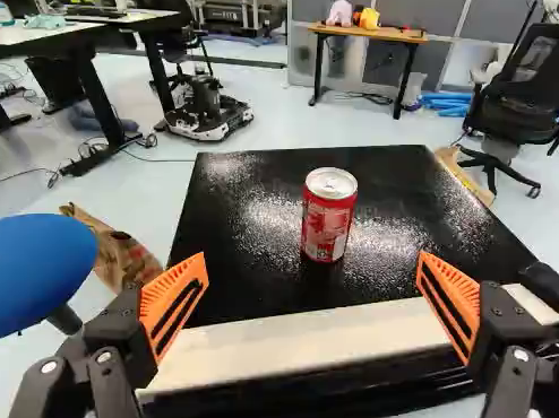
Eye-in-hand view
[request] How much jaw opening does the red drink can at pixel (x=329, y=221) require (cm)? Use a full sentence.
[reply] A gripper closing on the red drink can at pixel (x=329, y=221) needs an opening of about 5 cm.
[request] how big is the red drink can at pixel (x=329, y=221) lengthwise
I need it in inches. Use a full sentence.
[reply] A ruler laid along the red drink can at pixel (x=329, y=221) would read about 5 in.
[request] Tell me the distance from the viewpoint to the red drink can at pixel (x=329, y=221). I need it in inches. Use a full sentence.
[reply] In camera coordinates, the red drink can at pixel (x=329, y=221) has a depth of 11 in.
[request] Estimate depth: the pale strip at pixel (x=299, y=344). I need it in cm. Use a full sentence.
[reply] From the lens, the pale strip at pixel (x=299, y=344) is about 26 cm away.
